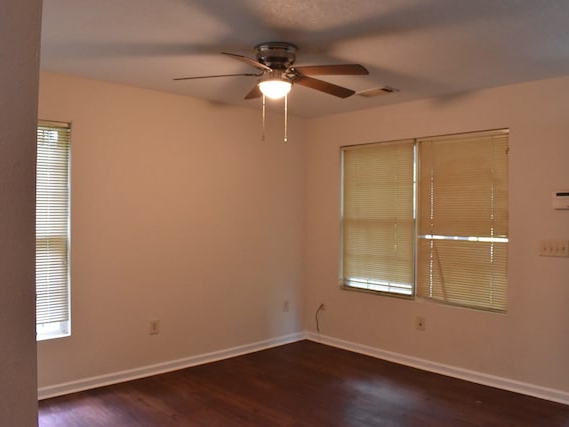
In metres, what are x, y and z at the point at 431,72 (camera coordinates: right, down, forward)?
(1.07, -1.03, 3.33)

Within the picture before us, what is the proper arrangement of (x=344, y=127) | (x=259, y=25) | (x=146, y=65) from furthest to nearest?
(x=344, y=127) → (x=146, y=65) → (x=259, y=25)

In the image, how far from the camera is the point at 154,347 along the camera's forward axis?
396 cm

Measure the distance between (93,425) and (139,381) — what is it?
769mm

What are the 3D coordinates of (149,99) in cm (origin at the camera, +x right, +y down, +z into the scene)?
(-114, -97, 391)

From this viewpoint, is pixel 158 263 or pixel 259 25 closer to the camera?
pixel 259 25

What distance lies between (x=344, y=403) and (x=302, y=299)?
185cm

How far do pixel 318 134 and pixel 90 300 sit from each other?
2842 millimetres

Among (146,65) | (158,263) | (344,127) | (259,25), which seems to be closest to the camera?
(259,25)

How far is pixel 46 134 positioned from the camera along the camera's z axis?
3438 mm

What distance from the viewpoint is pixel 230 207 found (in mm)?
4481

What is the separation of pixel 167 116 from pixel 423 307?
2.86 m

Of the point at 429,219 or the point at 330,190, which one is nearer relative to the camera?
the point at 429,219

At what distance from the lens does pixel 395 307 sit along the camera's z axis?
437 centimetres

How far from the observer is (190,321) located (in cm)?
418

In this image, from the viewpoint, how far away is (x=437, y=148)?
4.11 meters

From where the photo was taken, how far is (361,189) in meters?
4.72

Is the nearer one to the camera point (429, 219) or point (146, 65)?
point (146, 65)

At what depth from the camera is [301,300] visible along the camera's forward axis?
5.13 meters

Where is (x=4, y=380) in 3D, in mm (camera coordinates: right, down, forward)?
(-339, 202, 561)

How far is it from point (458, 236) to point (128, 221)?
2.82m

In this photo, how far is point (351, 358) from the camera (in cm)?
444

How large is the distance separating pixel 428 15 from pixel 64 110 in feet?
8.72
